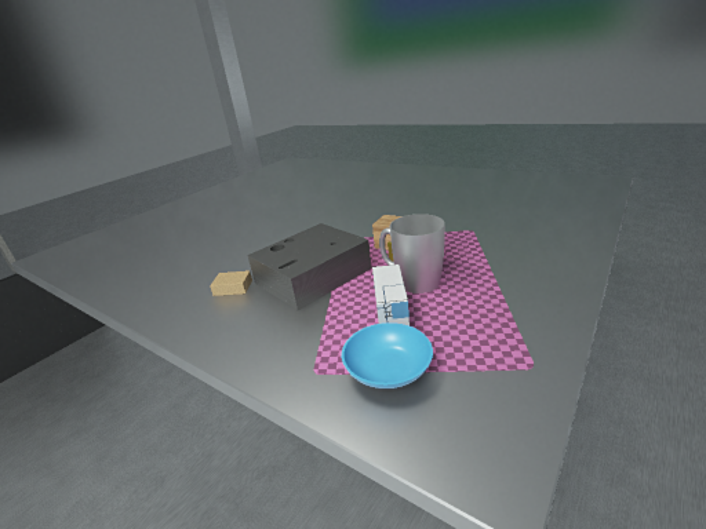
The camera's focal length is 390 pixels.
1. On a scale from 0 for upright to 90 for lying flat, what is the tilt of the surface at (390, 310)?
1°.
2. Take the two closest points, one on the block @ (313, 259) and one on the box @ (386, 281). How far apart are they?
7.3cm.
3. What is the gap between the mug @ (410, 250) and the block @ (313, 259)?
3.1cm.
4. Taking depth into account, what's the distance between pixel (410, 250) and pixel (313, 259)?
15.9cm.
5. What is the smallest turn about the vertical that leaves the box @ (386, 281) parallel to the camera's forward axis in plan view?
3°.
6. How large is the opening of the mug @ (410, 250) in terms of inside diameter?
8.0cm.
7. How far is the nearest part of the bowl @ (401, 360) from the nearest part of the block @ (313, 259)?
13.9cm.
